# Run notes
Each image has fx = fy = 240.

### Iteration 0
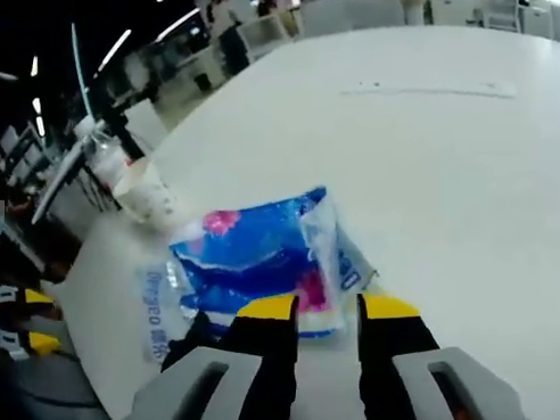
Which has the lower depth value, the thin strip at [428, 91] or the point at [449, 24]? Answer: thin strip at [428, 91]

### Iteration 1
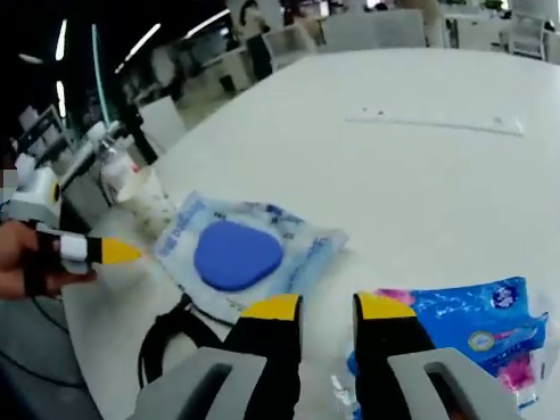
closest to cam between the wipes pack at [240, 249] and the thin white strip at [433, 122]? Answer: wipes pack
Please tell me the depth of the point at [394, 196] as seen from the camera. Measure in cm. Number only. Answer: 22.1
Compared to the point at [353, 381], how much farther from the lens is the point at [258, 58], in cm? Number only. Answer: 259.9
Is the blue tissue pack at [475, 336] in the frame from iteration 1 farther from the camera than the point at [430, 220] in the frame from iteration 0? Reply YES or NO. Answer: NO
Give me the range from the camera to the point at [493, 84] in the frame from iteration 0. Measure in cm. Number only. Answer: 22.5
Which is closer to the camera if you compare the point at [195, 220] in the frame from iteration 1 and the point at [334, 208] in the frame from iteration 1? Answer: point at [334, 208] in the frame from iteration 1
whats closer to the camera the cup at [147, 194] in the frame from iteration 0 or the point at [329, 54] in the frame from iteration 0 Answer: cup at [147, 194] in the frame from iteration 0
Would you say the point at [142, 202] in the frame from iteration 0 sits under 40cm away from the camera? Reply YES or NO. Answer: YES
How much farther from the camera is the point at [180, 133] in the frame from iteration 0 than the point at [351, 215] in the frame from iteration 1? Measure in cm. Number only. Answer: 30.1
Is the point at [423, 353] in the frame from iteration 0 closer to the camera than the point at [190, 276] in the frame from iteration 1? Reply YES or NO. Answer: YES
